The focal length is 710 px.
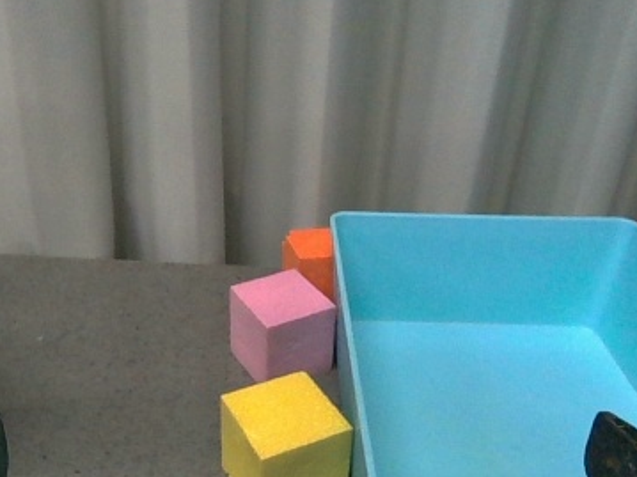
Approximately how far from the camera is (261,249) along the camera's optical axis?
28.95 inches

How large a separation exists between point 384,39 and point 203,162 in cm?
19.8

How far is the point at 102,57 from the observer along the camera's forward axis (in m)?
0.622

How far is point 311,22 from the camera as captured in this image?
2.037ft

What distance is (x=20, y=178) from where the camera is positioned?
0.652 m

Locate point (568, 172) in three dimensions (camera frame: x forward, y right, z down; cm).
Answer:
(70.0, 23.1, -6.1)

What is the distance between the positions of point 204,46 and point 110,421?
12.70 inches

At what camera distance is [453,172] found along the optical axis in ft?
2.237

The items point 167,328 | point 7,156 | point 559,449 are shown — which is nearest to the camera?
point 559,449

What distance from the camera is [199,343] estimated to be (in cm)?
57.3

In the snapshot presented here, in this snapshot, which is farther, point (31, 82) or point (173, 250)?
point (173, 250)

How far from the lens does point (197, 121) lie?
631mm

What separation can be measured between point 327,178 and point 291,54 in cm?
11.9

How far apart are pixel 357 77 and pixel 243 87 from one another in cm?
10.4

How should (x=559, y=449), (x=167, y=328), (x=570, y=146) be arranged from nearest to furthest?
1. (x=559, y=449)
2. (x=167, y=328)
3. (x=570, y=146)

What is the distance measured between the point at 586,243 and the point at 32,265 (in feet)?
1.636

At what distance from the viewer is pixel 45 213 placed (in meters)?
0.661

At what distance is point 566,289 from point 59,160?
1.515ft

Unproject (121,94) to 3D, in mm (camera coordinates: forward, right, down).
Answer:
(643, -183, -133)

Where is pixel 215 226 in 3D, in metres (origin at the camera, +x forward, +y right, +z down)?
(0.694, -0.102, -0.012)

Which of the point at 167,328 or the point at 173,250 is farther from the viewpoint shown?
the point at 173,250

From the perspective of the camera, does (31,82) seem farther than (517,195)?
No

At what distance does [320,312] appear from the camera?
518 mm
